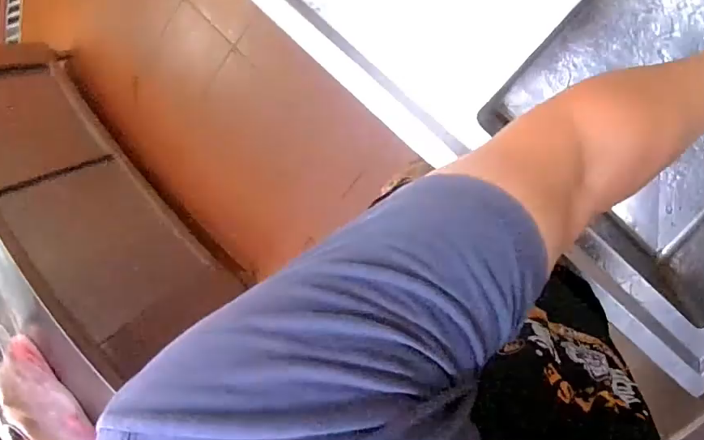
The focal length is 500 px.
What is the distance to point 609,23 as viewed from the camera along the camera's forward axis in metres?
0.723

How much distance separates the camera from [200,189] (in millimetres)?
1730

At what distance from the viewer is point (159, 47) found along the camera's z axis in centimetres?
151.2

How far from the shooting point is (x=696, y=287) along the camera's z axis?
0.645 m

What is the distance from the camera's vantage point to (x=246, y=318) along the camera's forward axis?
17.4 centimetres

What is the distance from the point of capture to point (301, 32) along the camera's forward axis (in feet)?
2.035

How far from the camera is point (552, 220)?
0.252m

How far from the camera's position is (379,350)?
17.3cm

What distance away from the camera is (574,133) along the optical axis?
0.923ft

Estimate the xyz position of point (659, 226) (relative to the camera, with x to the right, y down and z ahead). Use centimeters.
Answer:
(55.5, 1.9, 78.2)
